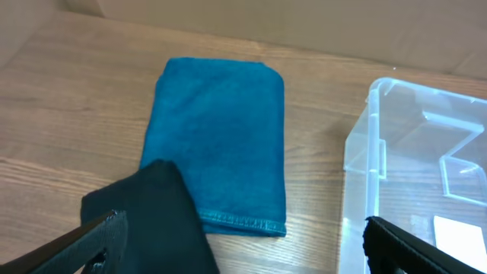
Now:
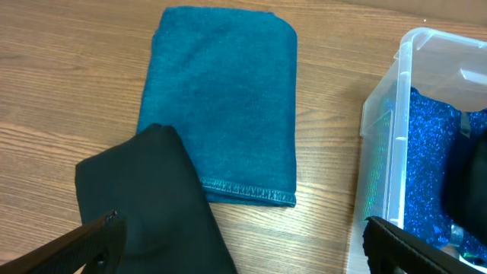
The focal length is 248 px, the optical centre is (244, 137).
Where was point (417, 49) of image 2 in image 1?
[384, 94]
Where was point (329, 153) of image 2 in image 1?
[316, 186]
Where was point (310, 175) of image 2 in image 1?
[299, 206]
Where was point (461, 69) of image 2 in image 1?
[423, 111]
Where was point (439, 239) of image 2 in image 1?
hidden
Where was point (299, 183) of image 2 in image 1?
[289, 214]
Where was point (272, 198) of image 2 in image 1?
[263, 227]
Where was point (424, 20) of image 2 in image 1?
[394, 68]
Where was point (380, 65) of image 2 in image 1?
[358, 106]
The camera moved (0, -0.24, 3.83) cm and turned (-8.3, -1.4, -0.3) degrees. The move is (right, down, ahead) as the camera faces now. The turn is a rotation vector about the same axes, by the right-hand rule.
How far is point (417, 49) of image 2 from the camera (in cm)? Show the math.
Match in image 1: (384, 94)
Lens distortion: small
With the camera's turn undone = (384, 94) rotated by (8.3, 1.4, 0.3) degrees = (398, 56)
Disparity in x = 398 - 417 = -19 px
Pixels from centre = 398 - 244 = 154 px
Depth = (focal length * move right - pixels from centre * move ahead) / disparity = (248 * 0 - 154 * 3.83) / (-19) = (0 - 589.82) / (-19) = -589.82 / (-19) = 31.0 cm
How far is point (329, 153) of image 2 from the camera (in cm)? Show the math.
Match in image 1: (316, 186)
Lens distortion: small
With the camera's turn undone = (316, 186) rotated by (8.3, 1.4, 0.3) degrees = (321, 150)
Disparity in x = 321 - 329 = -8 px, too small to triangulate
Depth by eye ~ 37.4 cm
